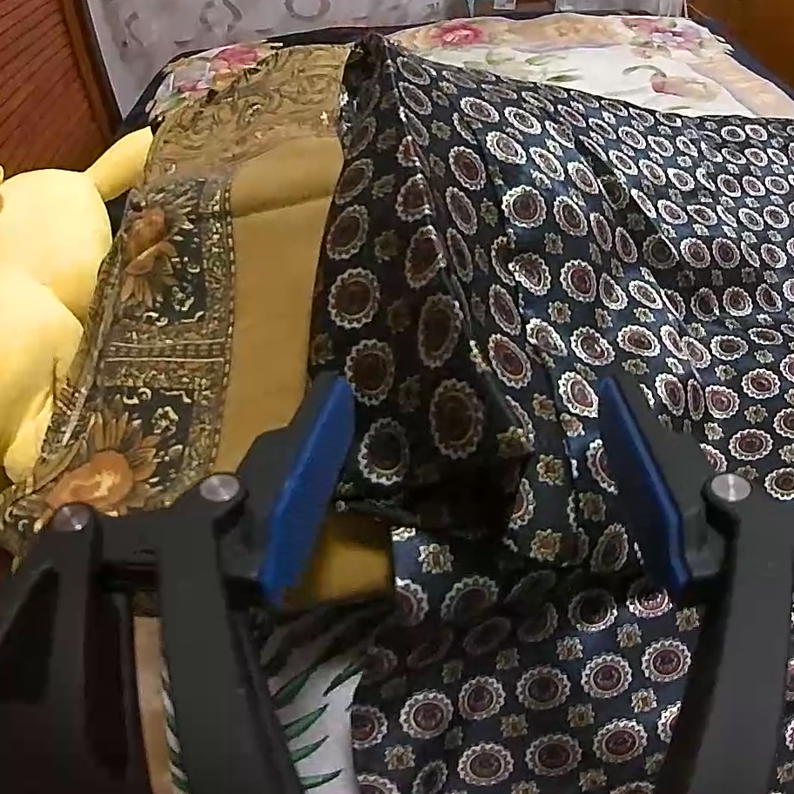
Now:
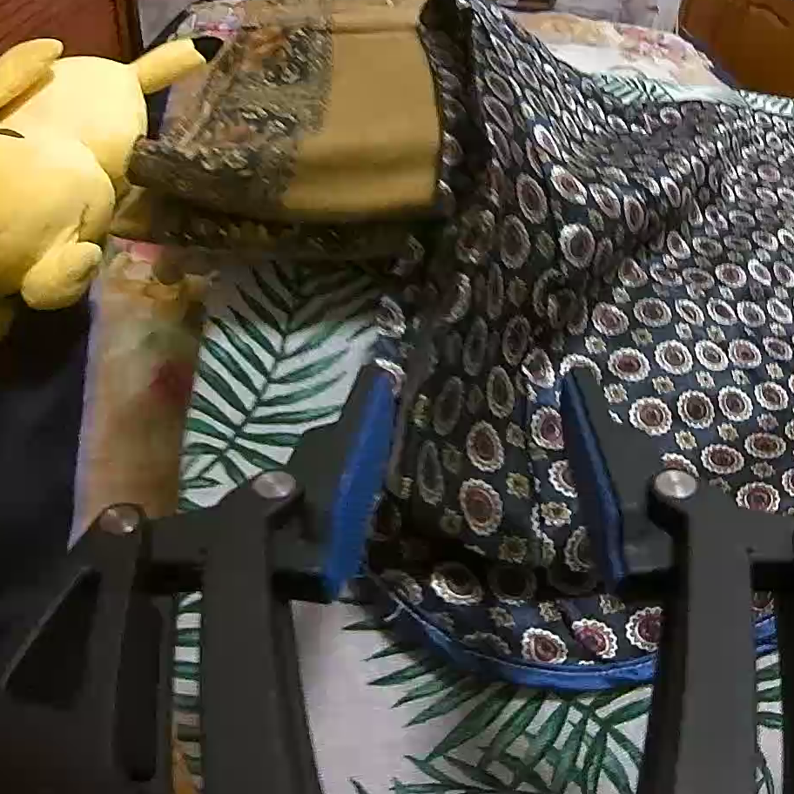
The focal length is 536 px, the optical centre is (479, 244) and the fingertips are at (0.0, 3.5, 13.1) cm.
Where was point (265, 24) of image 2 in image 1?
[149, 205]
